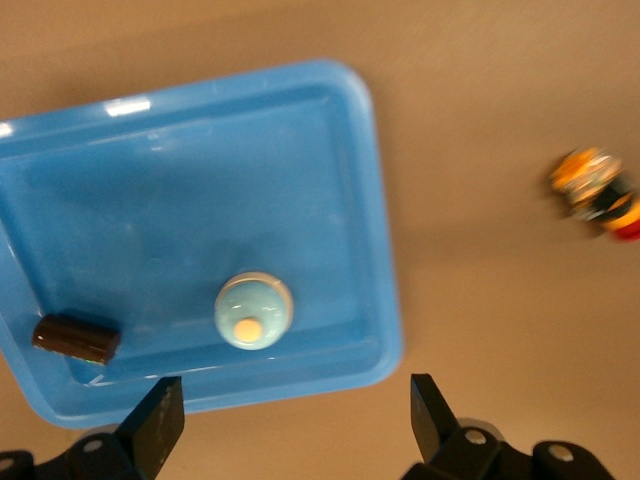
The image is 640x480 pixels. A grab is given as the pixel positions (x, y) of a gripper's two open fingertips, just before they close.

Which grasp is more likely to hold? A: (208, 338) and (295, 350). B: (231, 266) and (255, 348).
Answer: B

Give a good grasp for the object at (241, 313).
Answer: [[205, 292], [302, 319]]

